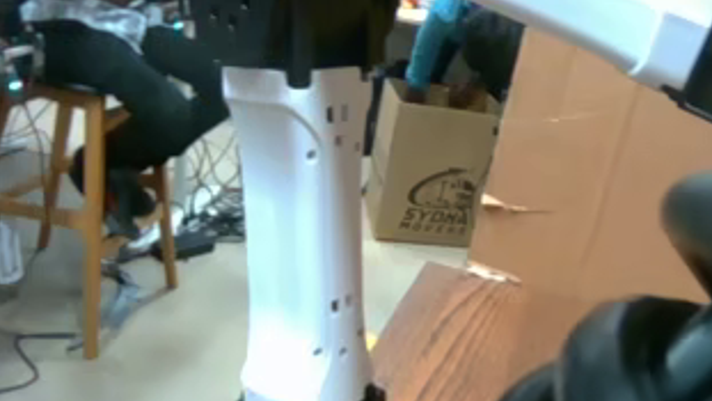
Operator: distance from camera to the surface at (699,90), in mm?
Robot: 232 mm.
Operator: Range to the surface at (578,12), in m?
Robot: 0.26 m.
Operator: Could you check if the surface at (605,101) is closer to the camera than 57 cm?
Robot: No.
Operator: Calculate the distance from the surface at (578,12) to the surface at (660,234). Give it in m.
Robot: 0.73 m.
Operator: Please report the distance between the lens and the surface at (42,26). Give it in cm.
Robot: 176 cm.
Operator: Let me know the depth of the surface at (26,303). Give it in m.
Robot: 2.22 m.
